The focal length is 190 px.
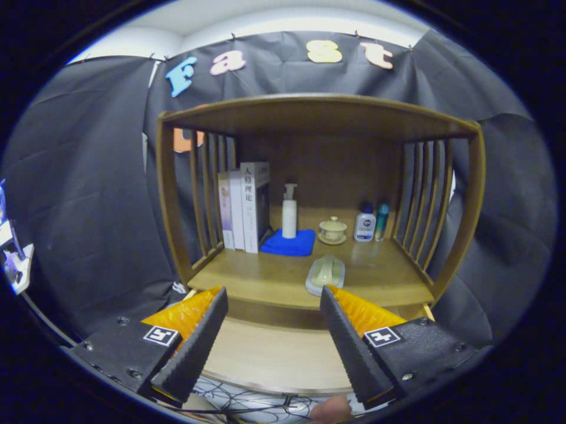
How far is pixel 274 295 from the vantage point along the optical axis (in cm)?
32.6

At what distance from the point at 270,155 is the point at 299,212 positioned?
0.747 ft

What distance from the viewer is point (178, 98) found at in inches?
31.42

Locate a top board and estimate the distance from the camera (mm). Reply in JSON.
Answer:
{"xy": [314, 115], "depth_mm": 304}

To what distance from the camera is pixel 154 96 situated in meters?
0.75

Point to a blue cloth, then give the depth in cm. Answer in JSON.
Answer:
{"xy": [288, 242], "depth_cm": 54.1}

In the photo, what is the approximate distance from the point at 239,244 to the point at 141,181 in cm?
84.9

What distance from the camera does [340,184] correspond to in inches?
22.28

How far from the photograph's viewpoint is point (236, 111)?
27.2cm

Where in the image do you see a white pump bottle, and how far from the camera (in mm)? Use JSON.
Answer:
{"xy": [289, 212], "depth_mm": 567}

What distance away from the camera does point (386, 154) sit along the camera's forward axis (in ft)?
1.66

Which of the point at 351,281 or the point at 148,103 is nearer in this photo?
the point at 351,281

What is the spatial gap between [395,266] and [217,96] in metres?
1.15

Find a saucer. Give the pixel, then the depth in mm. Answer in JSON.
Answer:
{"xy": [338, 241], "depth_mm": 545}

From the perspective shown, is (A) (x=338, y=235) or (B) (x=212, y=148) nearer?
(B) (x=212, y=148)

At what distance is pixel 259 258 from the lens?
47.2 centimetres

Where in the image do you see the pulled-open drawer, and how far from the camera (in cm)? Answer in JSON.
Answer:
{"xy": [267, 353], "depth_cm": 26.8}

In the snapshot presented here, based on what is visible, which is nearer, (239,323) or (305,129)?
(239,323)

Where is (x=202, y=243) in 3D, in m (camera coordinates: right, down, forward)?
(-0.193, 0.086, 0.421)

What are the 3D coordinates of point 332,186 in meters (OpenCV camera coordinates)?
(0.153, -0.090, 0.574)

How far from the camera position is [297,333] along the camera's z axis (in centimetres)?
32.8

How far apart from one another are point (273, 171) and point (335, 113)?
330 mm
